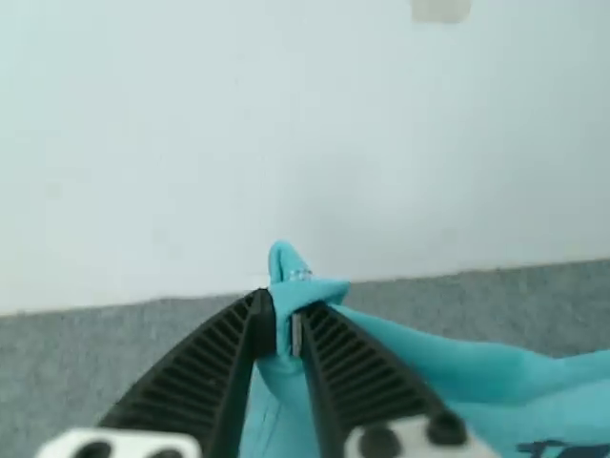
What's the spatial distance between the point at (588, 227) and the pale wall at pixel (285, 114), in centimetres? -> 45.5 cm.
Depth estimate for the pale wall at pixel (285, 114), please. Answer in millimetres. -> 435 mm.
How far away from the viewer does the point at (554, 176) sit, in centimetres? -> 53.1 cm.
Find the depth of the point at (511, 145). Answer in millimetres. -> 495 mm.
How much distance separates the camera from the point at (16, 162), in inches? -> 16.5 in.
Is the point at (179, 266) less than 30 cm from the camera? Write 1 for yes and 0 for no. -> 0
